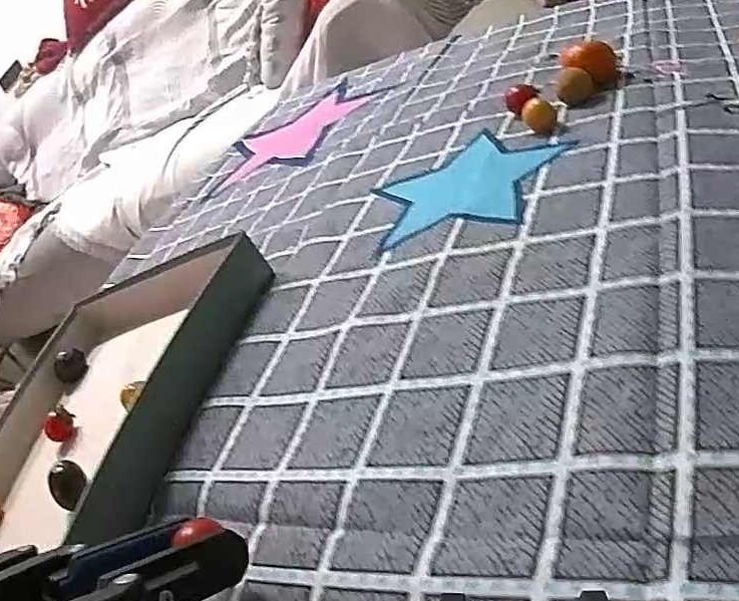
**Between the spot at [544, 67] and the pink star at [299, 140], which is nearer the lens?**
The spot at [544, 67], it seems.

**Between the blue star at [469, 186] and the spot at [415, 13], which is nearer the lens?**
The blue star at [469, 186], it seems.

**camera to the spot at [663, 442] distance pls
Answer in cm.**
Depth: 16.7 cm.

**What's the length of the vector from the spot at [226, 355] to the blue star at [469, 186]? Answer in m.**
Roughly 0.167 m in a straight line.

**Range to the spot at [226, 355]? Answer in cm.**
Close to 34.0 cm.

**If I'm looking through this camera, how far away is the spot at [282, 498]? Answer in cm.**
23.2 cm.

